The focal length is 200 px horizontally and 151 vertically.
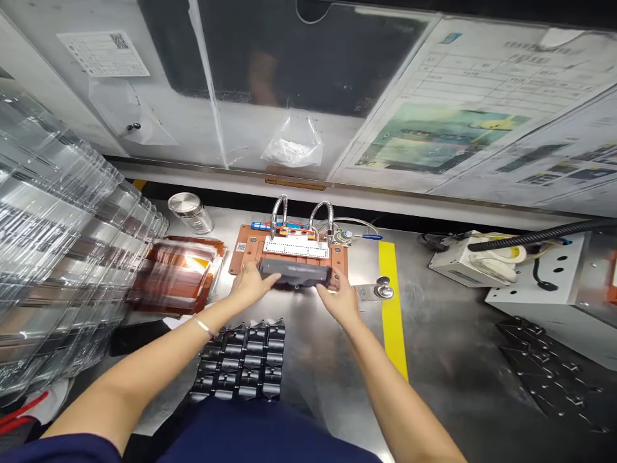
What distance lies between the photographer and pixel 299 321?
0.672 meters

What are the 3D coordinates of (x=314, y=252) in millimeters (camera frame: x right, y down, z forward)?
(12, 69, 535)

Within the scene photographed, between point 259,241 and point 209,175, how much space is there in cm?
25.7

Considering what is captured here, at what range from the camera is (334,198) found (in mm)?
560

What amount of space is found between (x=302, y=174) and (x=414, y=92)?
0.224m

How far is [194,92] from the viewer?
243 mm

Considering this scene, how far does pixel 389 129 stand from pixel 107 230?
52.9 cm

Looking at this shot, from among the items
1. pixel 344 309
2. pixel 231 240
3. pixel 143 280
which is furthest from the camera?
pixel 231 240

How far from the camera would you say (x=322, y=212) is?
1.979 ft

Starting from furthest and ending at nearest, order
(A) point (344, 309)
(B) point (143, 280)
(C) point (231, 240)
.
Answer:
(C) point (231, 240) > (B) point (143, 280) > (A) point (344, 309)

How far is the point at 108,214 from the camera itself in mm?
307

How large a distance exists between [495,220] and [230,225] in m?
0.753

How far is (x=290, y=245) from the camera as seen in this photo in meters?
0.526

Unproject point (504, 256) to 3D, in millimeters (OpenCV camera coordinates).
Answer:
(517, 90, 685)

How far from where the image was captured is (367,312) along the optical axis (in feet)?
1.998

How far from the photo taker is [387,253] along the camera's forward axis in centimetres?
71.8

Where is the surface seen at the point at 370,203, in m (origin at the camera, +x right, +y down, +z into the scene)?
(0.159, -0.099, 0.584)

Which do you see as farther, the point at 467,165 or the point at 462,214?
the point at 462,214

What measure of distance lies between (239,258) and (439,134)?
0.518 m

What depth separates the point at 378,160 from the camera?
1.278 ft

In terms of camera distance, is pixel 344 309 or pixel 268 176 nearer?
pixel 344 309

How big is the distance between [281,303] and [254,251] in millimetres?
286
